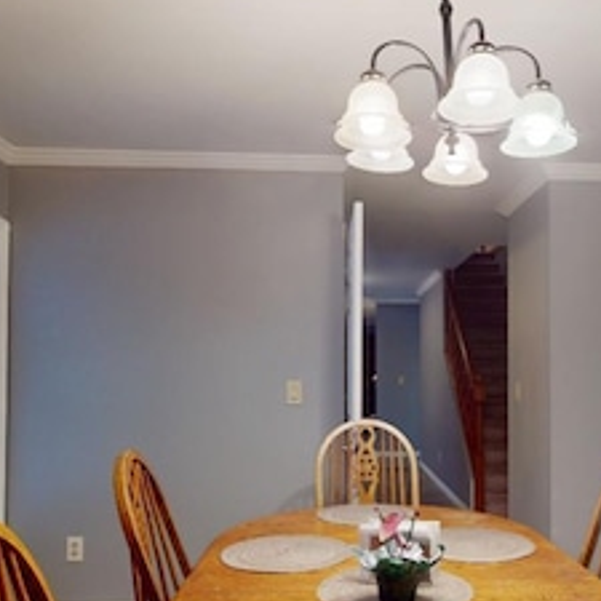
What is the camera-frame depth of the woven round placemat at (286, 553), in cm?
169.9
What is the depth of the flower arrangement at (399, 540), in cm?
133.8
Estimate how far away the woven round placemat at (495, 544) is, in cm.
177.1
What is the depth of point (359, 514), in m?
2.14
